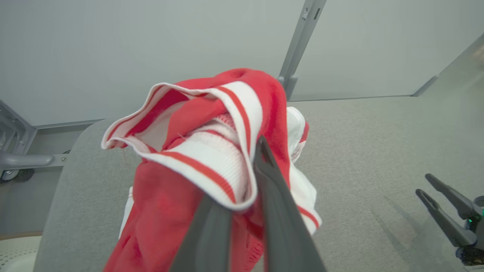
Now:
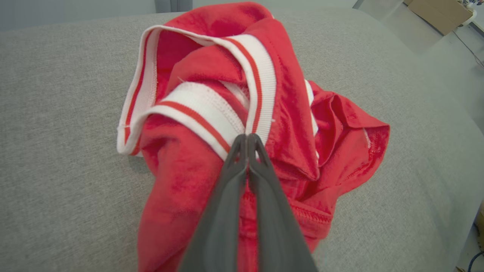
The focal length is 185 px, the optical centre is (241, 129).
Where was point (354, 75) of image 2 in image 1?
[413, 157]
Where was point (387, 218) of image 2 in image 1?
[424, 245]
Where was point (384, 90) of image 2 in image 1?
[435, 170]
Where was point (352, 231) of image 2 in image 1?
[401, 243]
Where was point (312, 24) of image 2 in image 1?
[386, 117]
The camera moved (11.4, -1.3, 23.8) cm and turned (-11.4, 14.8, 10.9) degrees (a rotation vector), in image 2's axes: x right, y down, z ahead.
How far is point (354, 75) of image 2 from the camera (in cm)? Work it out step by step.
In image 1: (413, 157)
Lens distortion: too large to triangulate
Estimated depth ≈ 28.1 cm
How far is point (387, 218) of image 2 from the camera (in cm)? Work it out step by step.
In image 1: (424, 245)
Lens distortion: too large to triangulate
Estimated depth ≈ 18.5 cm
